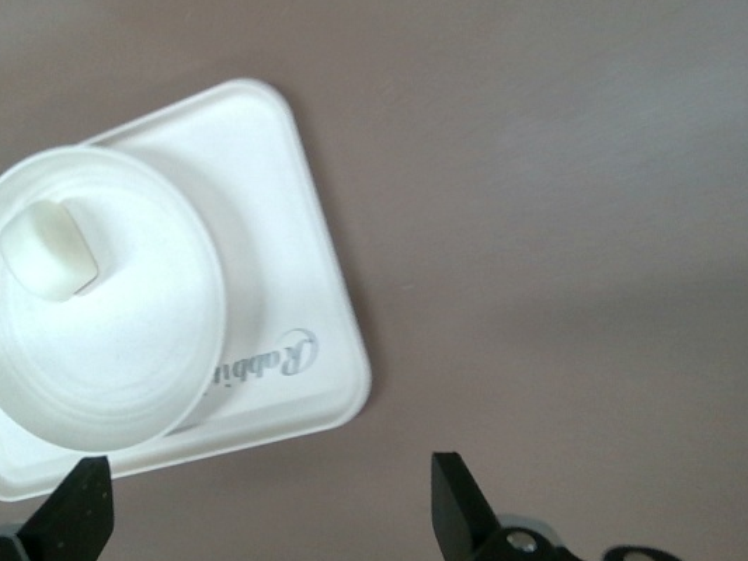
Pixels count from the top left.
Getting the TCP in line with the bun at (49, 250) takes 14.4 centimeters left and 5.0 centimeters up.
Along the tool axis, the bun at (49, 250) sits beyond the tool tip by 17.2 centimeters.
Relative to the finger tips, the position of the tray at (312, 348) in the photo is higher.
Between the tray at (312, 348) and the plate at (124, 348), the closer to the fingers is the tray.
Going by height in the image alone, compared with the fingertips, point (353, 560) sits lower.
